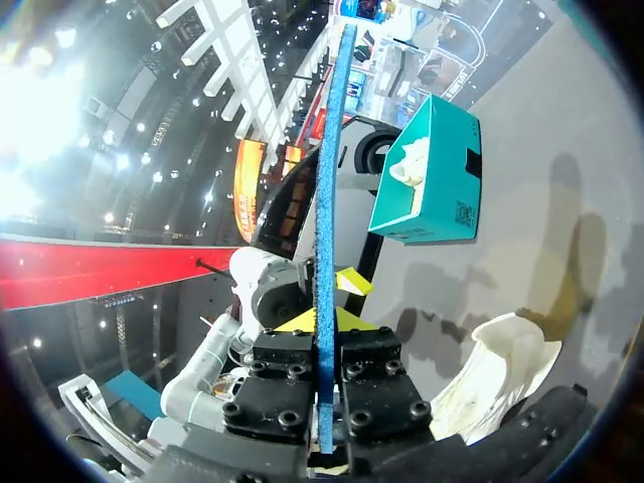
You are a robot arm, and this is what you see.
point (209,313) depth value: 244.6in
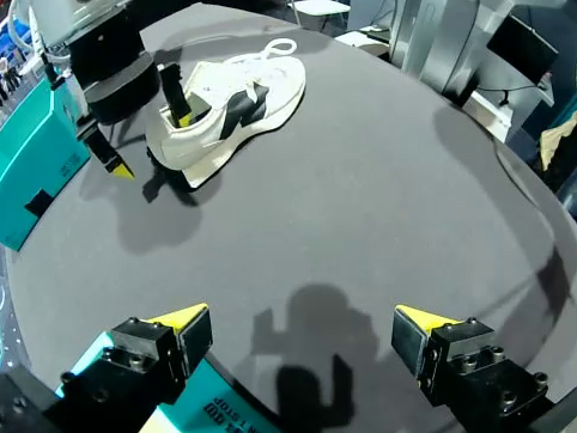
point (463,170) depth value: 13.3in
